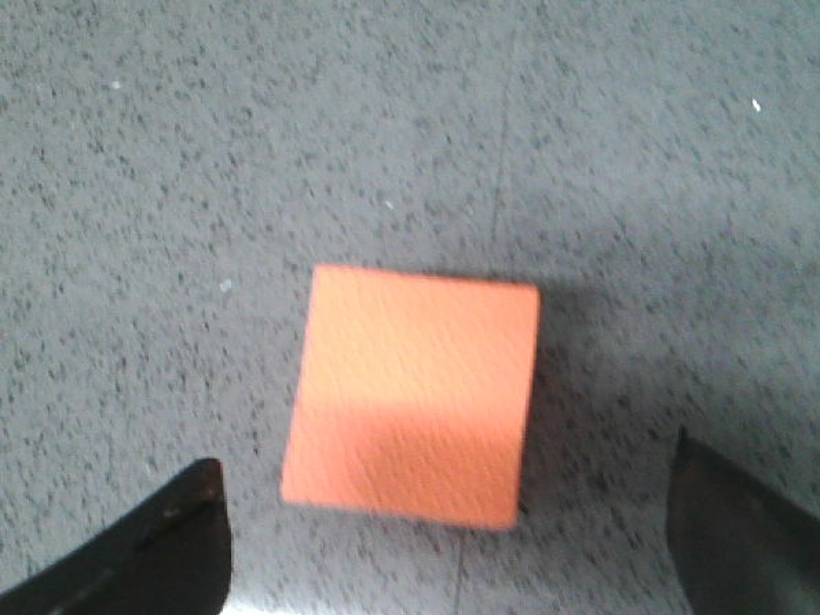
Hey, is the orange cube within 40mm of your fingertips right now? -> No.
